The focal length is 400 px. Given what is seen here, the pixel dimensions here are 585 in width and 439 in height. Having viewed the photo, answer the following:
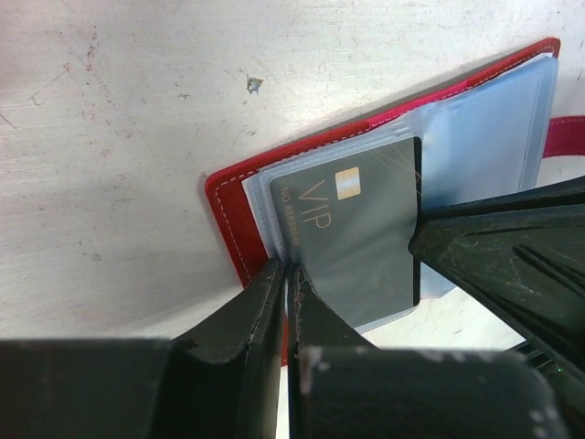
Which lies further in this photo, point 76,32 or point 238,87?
point 238,87

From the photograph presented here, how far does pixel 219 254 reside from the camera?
0.459 ft

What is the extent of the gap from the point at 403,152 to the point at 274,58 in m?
0.061

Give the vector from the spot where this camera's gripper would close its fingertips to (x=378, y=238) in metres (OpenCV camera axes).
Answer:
(0.037, -0.011, 0.010)

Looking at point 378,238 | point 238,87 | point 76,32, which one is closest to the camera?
point 76,32

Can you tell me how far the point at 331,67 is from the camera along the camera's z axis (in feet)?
0.406

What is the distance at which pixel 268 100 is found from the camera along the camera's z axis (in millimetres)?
119

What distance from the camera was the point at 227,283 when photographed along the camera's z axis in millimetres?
148

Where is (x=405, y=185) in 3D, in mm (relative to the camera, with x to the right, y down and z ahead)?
(44, -13, 153)

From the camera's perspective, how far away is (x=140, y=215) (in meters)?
0.119

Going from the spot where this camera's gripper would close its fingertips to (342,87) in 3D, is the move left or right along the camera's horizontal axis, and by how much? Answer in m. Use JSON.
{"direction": "right", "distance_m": 0.019}

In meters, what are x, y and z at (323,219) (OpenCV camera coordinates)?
(0.011, 0.000, 0.145)

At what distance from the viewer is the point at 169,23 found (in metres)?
0.098

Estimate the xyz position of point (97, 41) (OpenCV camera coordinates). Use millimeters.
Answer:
(-45, -41, 92)

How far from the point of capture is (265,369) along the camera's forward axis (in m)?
0.081

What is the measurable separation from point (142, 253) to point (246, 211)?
36 millimetres

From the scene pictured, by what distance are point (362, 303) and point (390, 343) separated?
0.072 metres

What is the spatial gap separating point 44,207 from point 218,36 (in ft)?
0.211

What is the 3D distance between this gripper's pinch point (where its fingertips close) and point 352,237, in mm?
29

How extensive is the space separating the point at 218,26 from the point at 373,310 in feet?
0.430

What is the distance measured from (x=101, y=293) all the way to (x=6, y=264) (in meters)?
0.027

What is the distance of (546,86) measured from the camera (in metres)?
0.168

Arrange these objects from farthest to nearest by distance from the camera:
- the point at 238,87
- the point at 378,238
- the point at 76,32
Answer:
the point at 378,238 > the point at 238,87 > the point at 76,32

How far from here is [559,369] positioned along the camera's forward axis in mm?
358

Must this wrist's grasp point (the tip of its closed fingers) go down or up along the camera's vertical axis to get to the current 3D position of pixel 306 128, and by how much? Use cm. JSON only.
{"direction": "up", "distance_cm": 4.9}

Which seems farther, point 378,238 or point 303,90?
point 378,238
